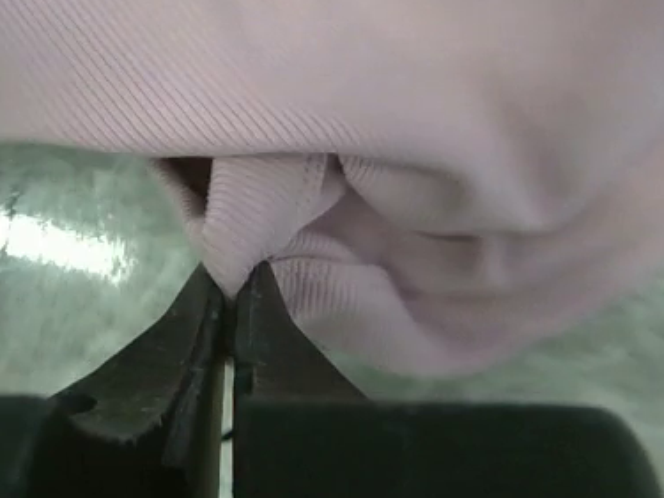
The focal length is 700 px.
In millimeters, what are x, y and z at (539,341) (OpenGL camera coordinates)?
(58, -26, -206)

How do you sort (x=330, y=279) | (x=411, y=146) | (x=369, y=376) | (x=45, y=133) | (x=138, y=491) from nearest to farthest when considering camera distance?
1. (x=138, y=491)
2. (x=45, y=133)
3. (x=411, y=146)
4. (x=330, y=279)
5. (x=369, y=376)

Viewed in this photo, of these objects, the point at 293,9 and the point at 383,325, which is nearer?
the point at 293,9

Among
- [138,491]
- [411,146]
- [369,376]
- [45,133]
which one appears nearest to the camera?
[138,491]

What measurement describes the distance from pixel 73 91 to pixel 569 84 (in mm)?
105

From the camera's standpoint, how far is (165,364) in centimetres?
8.9

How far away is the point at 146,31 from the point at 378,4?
0.159 ft

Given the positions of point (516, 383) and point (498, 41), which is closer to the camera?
point (498, 41)

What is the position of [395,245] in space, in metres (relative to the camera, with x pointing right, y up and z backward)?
(0.015, 0.001, -0.176)

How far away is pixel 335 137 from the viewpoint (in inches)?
5.09

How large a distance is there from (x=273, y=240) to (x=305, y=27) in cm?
4.3

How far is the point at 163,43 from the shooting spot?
0.116 meters

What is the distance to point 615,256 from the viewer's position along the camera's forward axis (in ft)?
0.609

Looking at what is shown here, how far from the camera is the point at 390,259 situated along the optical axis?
178 millimetres

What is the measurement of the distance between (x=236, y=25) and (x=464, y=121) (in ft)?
0.169

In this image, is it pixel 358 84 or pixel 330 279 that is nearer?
pixel 358 84

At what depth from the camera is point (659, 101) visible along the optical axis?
16.9 cm

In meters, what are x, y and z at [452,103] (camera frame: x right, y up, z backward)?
(0.024, 0.030, -0.144)

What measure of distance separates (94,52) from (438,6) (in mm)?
71

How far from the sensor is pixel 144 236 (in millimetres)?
189

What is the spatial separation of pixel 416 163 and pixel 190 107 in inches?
1.93

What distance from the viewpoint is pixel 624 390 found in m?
0.212

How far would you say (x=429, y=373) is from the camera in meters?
0.193
